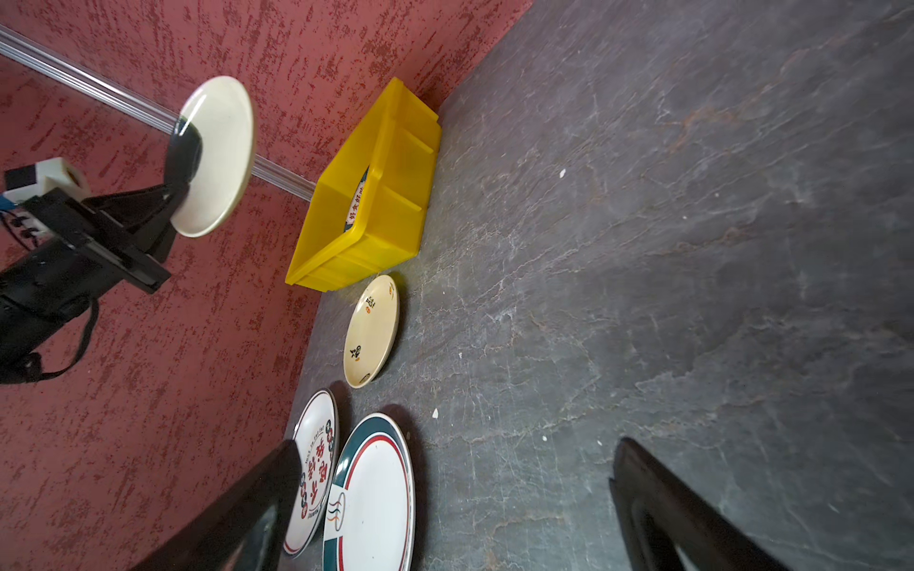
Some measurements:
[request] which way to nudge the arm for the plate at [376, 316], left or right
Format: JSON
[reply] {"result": "left"}
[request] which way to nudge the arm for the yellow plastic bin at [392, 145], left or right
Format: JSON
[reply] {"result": "left"}
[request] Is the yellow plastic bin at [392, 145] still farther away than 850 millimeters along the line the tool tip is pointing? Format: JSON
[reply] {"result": false}
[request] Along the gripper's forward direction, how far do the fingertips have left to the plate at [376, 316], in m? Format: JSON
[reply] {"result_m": 0.349}
